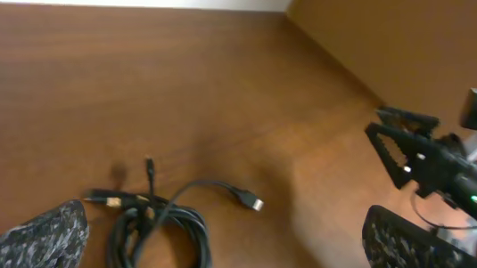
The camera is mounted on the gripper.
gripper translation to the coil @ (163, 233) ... Left 79mm, down 202mm, forward 174mm
